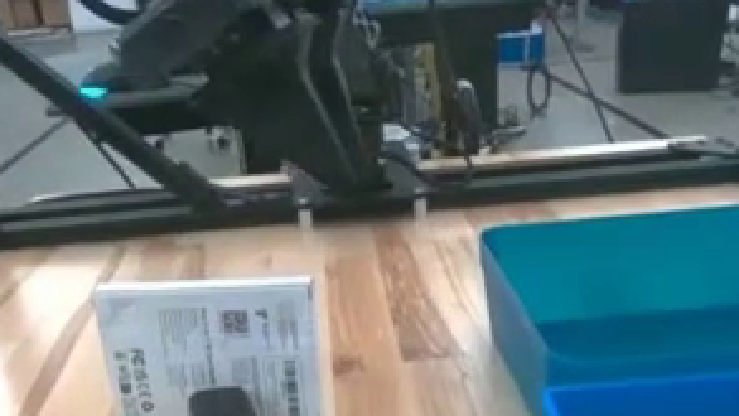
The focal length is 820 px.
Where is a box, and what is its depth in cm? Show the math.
Position in the image: (208, 334)
Edges: (106, 358), (318, 352)
Span in pixels = sqrt((318 - 106)**2 + (358 - 352)**2) = 212 px
Physical span ~ 11.6 cm
Distance from the camera = focal length * physical span / span in pixels = 820 * 11.6 / 212 = 44.9 cm
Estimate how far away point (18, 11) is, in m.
3.50
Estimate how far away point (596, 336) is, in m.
0.53
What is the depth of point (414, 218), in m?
0.77
